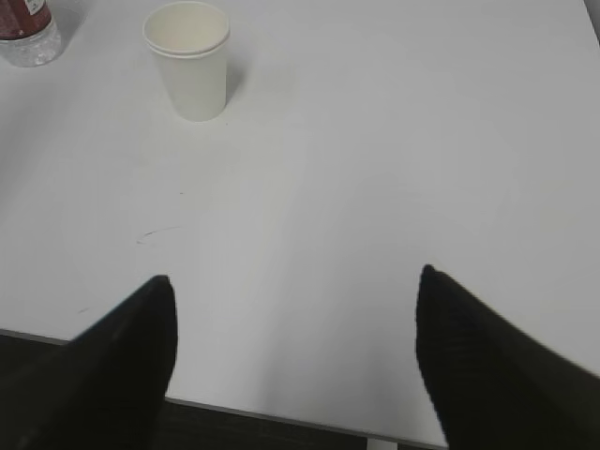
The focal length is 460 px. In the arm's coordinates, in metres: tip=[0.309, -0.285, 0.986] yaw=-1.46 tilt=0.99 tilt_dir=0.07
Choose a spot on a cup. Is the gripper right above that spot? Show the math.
Cup: at (186, 33)
Where the gripper would land: (272, 430)
Gap right in the image ≈ -0.085 m
Gap up in the image ≈ 0.320 m
Image right, in the arm's axes = (cos(yaw), sin(yaw)) = (cos(-1.46), sin(-1.46)) = (0.111, -0.994)
Image up, in the arm's axes = (-sin(yaw), cos(yaw)) = (0.994, 0.111)
Move = gap right × image right + gap up × image up = -0.085 × (0.111, -0.994) + 0.320 × (0.994, 0.111) = (0.309, 0.120) m
Target = tip + move = (0.309, -0.285) + (0.309, 0.120) = (0.618, -0.165) m
Distance to move = √(0.309² + 0.120²) = 0.331 m
Lined up (within 0.02 m)? 0.331 ≥ 0.02, so no
